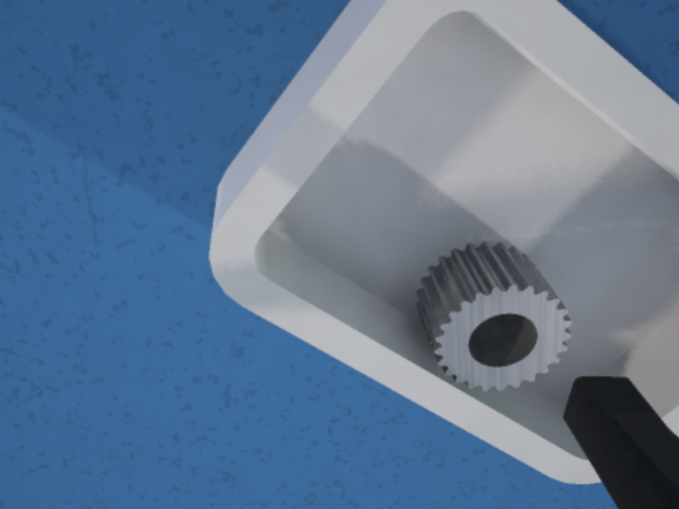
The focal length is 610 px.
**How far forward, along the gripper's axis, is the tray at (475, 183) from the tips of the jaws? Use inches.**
1.5 inches

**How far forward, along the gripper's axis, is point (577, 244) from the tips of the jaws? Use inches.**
1.5 inches

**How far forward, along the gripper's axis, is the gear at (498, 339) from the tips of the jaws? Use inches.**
1.2 inches

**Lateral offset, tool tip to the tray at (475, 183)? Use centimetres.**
4.7 centimetres to the right

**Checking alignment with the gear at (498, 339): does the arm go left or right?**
right

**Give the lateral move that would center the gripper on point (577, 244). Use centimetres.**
7.1 centimetres to the right

